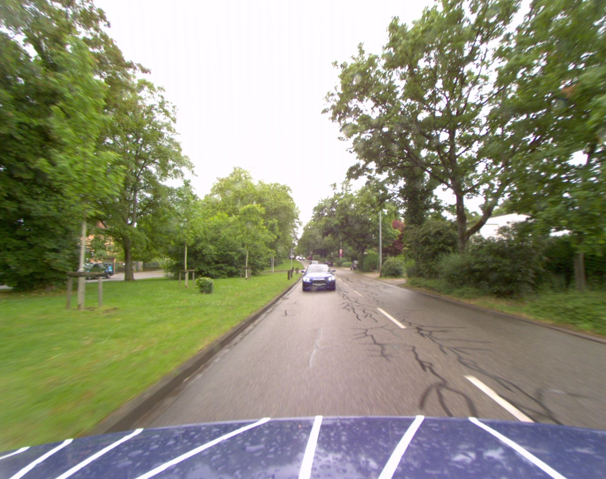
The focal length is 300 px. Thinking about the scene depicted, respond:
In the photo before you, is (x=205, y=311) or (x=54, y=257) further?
(x=54, y=257)

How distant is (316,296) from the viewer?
14.5m

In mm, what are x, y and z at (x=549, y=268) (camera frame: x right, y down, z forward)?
(10956, 1269, 12571)

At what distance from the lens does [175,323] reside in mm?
7634

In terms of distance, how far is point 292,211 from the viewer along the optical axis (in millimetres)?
49076

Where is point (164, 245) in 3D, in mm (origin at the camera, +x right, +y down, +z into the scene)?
(-13381, 650, 30354)

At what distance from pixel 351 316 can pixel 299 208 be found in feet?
129

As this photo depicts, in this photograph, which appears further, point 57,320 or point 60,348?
point 57,320

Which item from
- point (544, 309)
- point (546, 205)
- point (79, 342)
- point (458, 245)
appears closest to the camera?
point (79, 342)

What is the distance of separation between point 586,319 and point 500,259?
4349 mm

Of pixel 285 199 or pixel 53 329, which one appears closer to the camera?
pixel 53 329

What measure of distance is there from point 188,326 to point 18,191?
1043cm

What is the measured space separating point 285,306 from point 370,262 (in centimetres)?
2775

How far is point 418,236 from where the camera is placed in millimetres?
17909

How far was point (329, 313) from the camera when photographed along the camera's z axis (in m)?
9.68

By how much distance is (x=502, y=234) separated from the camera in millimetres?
11199

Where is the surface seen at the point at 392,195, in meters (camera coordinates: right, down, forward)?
(6.28, -2.99, 20.76)

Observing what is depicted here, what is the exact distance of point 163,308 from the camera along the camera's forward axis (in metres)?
10.1

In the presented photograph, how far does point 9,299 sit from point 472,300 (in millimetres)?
18871

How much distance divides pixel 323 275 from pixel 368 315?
8.40 metres

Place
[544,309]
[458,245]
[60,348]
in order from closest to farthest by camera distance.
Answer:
[60,348] < [544,309] < [458,245]

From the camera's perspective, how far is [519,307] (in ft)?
33.8

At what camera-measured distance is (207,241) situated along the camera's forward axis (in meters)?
29.1
